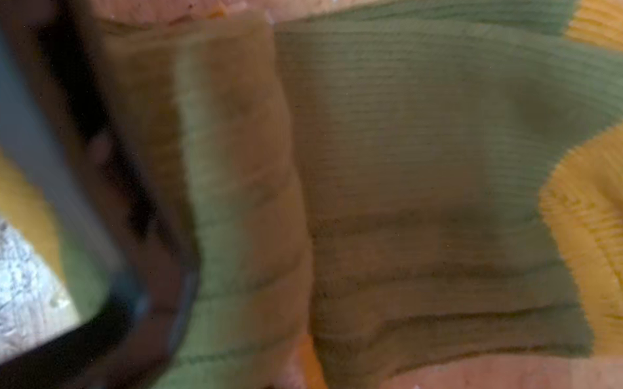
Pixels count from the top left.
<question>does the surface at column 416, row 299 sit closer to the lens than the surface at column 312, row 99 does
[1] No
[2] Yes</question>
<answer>1</answer>
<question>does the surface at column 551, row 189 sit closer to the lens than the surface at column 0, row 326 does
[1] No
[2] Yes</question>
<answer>1</answer>
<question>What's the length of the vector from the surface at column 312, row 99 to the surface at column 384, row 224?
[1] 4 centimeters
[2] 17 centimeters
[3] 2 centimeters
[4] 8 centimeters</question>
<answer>1</answer>
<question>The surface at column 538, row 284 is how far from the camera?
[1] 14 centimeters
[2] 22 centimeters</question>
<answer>1</answer>
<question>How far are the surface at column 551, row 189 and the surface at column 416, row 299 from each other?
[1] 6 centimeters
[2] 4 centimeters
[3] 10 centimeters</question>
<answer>2</answer>
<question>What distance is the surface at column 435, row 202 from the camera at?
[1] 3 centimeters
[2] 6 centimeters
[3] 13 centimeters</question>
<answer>3</answer>
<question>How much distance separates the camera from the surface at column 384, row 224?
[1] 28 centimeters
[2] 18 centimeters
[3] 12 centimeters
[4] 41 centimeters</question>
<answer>3</answer>
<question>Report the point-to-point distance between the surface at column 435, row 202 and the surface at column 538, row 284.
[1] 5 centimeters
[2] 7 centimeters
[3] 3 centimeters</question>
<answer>3</answer>
